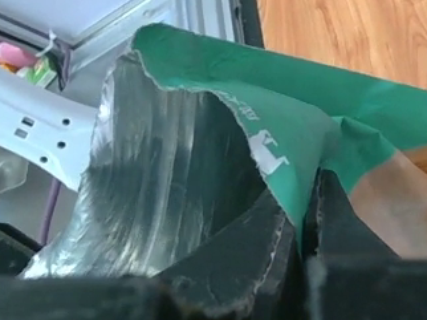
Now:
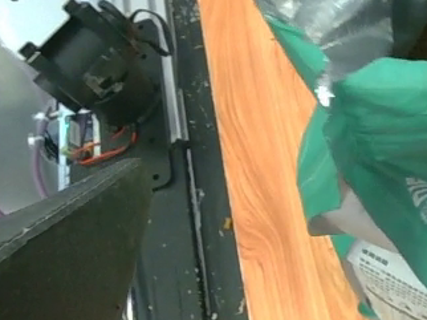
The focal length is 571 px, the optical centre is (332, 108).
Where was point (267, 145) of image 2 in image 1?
hidden
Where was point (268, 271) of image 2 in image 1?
out of view
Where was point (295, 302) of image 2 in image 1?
out of view
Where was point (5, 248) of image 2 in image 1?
on the gripper
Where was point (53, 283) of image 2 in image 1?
on the gripper
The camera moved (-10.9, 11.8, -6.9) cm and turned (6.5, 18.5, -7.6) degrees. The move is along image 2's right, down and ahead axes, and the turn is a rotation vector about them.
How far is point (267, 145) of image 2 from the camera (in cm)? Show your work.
In image 1: hidden, so can't triangulate
Depth ≈ 53.7 cm
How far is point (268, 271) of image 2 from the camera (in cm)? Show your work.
In image 1: out of view, so can't triangulate
Depth ≈ 48.4 cm
